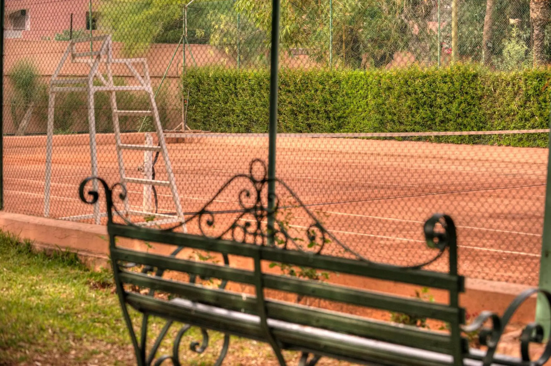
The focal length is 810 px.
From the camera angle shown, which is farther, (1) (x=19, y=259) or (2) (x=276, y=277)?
(1) (x=19, y=259)

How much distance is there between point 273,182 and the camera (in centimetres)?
441

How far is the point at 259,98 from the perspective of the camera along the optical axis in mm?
21859

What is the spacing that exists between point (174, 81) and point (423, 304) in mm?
13757

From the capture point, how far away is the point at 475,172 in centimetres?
1477

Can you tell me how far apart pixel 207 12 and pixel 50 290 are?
72.6ft

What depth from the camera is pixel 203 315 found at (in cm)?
300

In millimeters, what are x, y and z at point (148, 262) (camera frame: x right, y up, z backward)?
(-485, -302, -3094)

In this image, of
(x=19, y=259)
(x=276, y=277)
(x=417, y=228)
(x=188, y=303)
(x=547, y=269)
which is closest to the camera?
(x=276, y=277)

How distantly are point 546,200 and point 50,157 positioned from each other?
430cm

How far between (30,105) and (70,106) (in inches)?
372

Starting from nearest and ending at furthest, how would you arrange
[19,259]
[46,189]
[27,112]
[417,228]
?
[19,259] < [46,189] < [417,228] < [27,112]

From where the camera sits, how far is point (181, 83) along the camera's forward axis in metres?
14.5

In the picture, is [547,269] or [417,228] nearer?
[547,269]

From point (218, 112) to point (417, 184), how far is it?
1041 centimetres

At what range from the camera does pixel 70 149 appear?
18016mm

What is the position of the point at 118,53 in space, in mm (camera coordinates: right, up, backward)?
(-4612, 3813, -23781)

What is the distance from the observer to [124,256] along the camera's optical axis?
318cm

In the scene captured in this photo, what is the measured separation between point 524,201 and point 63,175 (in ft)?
23.9

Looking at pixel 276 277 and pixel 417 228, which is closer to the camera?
pixel 276 277

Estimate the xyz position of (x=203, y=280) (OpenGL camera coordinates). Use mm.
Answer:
(-440, -594, -4930)

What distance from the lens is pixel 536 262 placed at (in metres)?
6.62

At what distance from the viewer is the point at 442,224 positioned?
269 centimetres
